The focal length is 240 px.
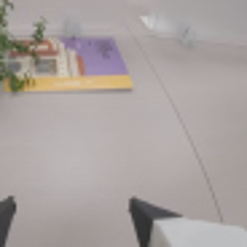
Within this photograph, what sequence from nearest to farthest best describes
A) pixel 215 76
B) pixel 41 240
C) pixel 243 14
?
pixel 41 240, pixel 215 76, pixel 243 14

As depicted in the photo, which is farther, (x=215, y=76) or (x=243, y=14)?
(x=243, y=14)

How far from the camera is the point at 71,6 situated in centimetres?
49.8

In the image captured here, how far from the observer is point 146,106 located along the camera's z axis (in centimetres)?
45.9

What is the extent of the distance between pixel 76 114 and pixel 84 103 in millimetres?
31

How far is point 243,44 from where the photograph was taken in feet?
2.602

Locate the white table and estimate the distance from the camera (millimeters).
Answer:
(103,154), 367 millimeters

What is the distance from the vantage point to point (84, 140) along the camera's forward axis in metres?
0.374

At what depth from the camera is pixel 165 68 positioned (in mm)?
560

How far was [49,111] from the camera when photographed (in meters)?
0.394

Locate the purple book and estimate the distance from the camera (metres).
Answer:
(97, 57), 0.511 metres

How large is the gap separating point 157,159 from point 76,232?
173mm

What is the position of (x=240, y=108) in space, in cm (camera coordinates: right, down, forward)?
(29.5, -2.6, 53.2)

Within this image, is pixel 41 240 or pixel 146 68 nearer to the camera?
pixel 41 240

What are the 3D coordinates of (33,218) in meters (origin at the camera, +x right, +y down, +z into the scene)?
(-0.110, 0.129, 0.274)

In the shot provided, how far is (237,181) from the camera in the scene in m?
0.392

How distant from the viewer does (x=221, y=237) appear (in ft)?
0.279

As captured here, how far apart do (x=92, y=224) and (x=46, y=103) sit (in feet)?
0.746

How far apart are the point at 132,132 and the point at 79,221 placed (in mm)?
179
